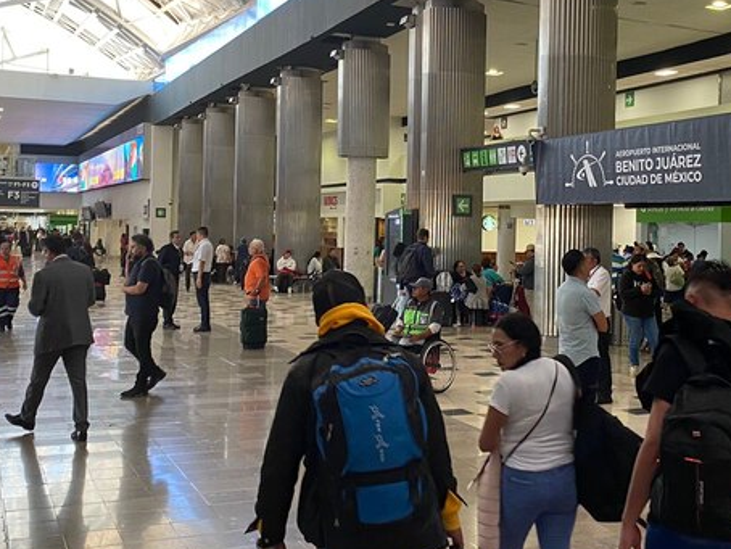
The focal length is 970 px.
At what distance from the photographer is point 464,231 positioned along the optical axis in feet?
58.8

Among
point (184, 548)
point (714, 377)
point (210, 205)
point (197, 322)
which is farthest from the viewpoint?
point (210, 205)

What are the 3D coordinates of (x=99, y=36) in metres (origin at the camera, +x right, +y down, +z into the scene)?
(-12.67, -11.42, 47.14)

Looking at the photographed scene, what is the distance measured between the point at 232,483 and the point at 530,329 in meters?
3.67

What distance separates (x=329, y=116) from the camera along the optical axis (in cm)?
3856

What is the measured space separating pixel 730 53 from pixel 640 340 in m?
12.5

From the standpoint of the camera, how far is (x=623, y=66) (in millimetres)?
25065

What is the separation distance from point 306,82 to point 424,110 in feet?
30.7

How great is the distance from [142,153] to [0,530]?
3634 centimetres

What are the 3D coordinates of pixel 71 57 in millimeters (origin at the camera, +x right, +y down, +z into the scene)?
(-14536, -10842, 49204)

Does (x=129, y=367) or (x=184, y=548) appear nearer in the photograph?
(x=184, y=548)

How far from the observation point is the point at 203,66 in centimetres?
3321

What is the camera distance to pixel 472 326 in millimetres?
17806

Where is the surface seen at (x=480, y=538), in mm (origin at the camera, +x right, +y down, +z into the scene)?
(404, 917, 3404)

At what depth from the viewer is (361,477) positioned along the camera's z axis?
2678mm

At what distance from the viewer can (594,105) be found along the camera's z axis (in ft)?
46.2

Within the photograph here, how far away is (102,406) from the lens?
940 cm

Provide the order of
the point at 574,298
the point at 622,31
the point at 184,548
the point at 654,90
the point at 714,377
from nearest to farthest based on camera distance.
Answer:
the point at 714,377
the point at 184,548
the point at 574,298
the point at 622,31
the point at 654,90

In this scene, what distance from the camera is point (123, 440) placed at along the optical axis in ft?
25.9

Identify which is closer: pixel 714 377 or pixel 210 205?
pixel 714 377

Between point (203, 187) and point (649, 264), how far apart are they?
24.9m

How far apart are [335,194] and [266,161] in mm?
8080

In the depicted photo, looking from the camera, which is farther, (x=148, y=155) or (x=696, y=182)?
(x=148, y=155)
